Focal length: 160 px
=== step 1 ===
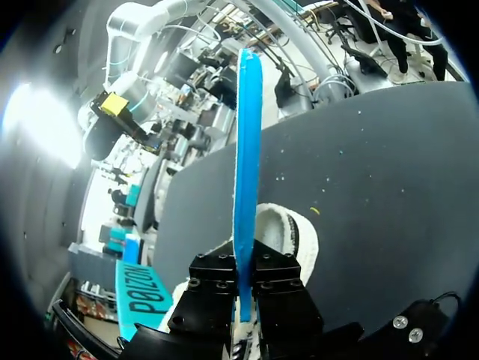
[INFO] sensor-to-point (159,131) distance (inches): 120
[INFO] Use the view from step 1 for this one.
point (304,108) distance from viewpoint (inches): 32
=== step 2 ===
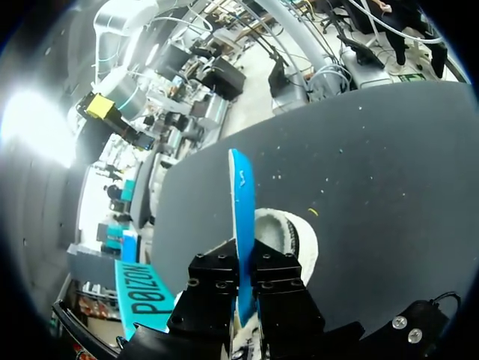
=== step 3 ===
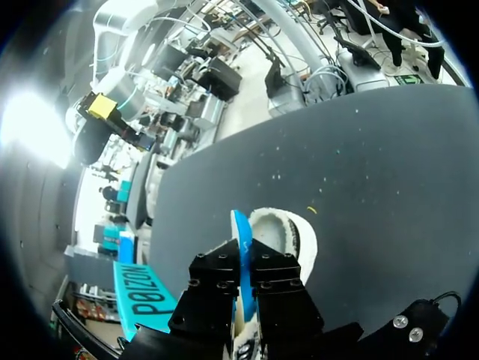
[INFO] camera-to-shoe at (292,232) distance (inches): 5
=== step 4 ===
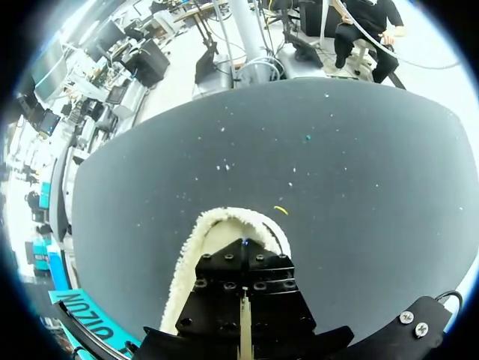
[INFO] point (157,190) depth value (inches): 7
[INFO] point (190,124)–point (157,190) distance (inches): 4
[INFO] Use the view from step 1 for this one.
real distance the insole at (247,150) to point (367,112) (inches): 7
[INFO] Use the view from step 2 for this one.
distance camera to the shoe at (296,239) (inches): 5
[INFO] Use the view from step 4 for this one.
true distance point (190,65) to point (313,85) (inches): 76
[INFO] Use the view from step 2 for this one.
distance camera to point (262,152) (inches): 9
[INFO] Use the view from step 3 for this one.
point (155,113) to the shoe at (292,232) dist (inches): 141
